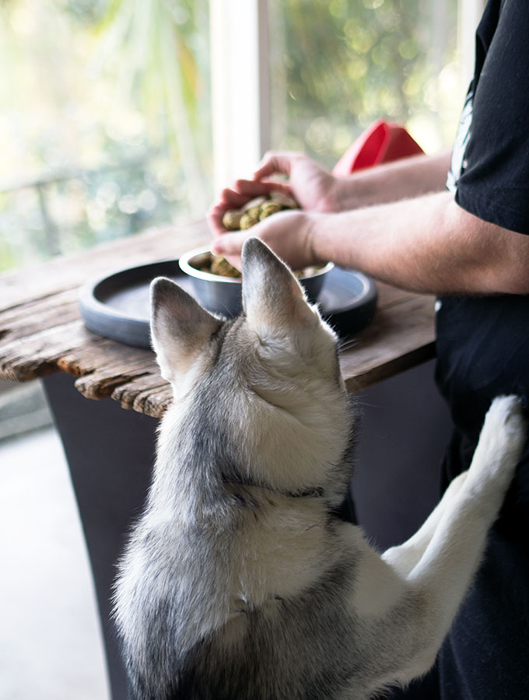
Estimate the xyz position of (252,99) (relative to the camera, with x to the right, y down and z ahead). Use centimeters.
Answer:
(-5, -105, 301)

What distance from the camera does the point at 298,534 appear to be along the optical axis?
36.2 inches

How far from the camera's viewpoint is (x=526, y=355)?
1062 millimetres

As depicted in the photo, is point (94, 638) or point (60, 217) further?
point (60, 217)

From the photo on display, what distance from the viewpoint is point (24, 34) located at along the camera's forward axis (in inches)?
106

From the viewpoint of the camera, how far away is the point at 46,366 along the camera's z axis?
1.21 metres

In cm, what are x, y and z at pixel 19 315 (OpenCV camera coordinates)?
(-49, -7, 142)

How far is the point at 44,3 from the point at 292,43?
3.86ft

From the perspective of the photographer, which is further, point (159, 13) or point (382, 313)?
point (159, 13)

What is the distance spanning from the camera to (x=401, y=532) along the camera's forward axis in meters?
1.67

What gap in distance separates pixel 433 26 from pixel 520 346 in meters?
3.91

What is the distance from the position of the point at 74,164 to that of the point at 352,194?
1.84 m

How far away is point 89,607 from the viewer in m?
2.24

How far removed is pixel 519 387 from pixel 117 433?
70cm

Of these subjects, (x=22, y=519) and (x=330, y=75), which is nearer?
(x=22, y=519)

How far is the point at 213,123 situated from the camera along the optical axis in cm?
324

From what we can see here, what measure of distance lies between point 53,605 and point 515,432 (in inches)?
65.8

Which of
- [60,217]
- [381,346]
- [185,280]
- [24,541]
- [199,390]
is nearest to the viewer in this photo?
[199,390]

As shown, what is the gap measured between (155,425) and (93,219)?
7.07ft

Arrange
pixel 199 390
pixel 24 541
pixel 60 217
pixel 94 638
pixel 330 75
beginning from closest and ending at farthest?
pixel 199 390
pixel 94 638
pixel 24 541
pixel 60 217
pixel 330 75

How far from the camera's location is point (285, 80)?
3408 millimetres

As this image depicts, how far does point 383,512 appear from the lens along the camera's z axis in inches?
66.1

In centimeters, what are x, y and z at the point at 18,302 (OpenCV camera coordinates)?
(-51, -10, 149)
